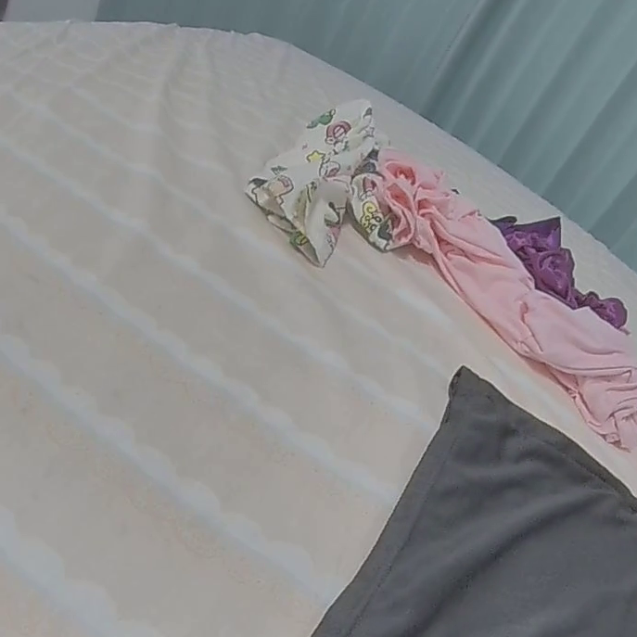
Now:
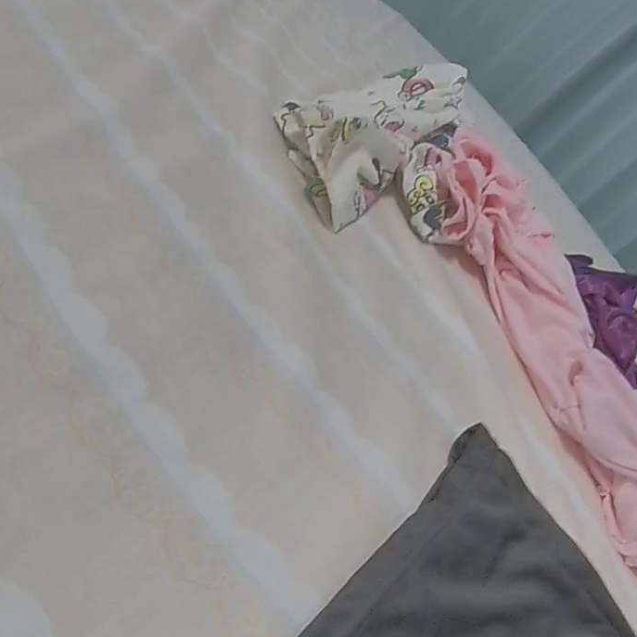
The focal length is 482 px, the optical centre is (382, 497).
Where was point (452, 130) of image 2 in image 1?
[375, 155]
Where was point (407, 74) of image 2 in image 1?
[326, 120]
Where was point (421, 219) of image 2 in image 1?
[376, 235]
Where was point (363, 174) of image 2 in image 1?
[326, 218]
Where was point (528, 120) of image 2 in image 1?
[432, 95]
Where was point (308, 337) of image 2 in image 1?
[335, 343]
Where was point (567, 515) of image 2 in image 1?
[547, 414]
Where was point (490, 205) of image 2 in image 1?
[423, 207]
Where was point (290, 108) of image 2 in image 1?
[256, 183]
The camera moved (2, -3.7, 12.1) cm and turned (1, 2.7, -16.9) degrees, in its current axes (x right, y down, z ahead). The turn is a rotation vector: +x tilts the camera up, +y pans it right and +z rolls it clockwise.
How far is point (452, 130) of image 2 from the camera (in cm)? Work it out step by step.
Same point in image 1: (375, 155)
Lens distortion: too large to triangulate
Estimated depth ≈ 37.2 cm
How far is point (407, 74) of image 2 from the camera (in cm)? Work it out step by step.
Same point in image 1: (326, 120)
Lens distortion: too large to triangulate
Estimated depth ≈ 38.5 cm
